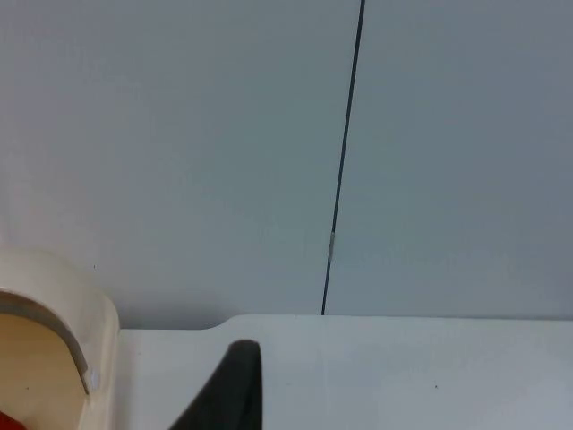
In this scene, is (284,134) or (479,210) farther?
(479,210)

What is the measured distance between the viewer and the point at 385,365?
2.279 feet

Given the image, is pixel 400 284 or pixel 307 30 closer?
pixel 307 30

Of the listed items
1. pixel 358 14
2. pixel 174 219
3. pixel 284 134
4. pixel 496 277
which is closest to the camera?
pixel 358 14

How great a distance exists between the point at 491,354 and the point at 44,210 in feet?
1.91

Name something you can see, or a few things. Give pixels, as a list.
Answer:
- red block (8, 421)

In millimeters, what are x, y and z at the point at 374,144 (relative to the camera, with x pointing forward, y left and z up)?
(583, -95, 92)

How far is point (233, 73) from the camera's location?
527 mm

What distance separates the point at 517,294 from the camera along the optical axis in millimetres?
742

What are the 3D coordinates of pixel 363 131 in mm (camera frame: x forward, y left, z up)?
(571, -81, 104)

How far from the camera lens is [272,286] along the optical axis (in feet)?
2.36

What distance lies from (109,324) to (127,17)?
29.0cm

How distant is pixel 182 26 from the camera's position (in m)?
0.50

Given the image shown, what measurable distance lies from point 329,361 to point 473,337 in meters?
0.20

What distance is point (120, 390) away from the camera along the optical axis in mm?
647

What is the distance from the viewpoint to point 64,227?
643mm

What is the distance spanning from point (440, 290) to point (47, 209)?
50.1cm

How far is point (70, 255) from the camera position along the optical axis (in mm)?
672
